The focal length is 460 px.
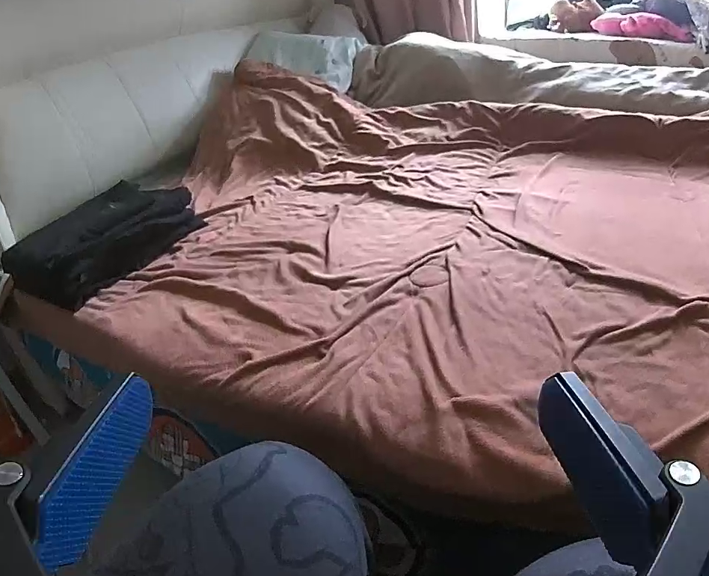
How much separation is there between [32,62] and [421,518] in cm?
125.8

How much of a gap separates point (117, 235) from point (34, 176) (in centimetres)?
48.4

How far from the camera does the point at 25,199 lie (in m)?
0.87

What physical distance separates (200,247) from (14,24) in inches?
32.15

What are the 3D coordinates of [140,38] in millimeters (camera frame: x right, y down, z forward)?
(-648, -739, 1144)

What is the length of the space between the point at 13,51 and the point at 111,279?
72.3 centimetres

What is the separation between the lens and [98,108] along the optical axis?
102.0 centimetres

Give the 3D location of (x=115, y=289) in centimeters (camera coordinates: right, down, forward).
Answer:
(-39.0, 0.8, 69.0)

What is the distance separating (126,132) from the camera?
1103mm

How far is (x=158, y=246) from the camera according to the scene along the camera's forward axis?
0.73m

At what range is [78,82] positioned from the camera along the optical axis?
3.189 feet

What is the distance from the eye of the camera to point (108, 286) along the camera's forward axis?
2.240ft

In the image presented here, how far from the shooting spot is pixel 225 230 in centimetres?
82.5

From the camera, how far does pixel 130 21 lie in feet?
3.61

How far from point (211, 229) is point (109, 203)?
0.692ft

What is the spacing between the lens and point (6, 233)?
0.79m

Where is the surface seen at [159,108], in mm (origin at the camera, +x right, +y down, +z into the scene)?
(-571, -515, 1200)

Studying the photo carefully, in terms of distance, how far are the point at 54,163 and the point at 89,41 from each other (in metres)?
0.38
